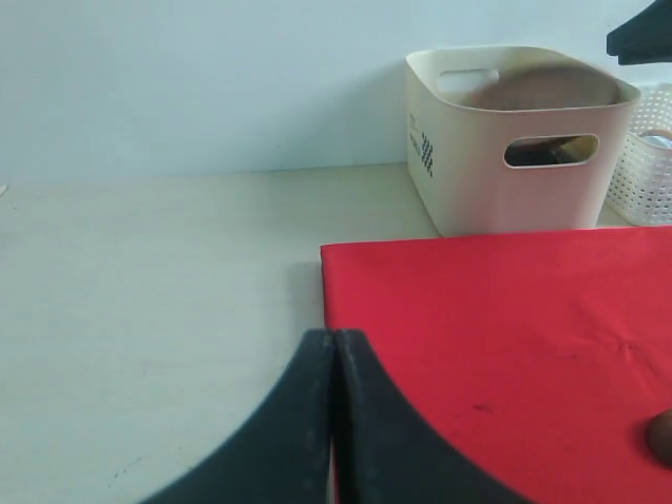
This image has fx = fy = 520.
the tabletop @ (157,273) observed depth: 0.481 meters
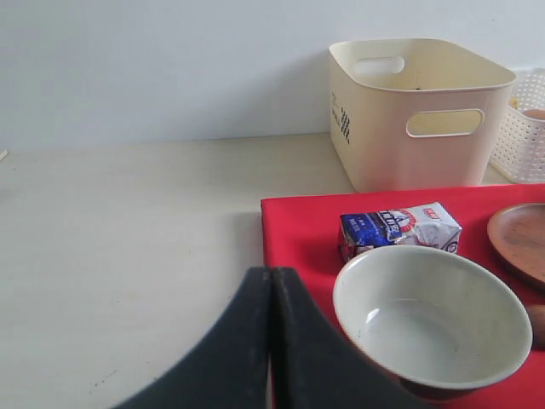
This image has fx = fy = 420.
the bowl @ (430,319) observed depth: 0.320 meters
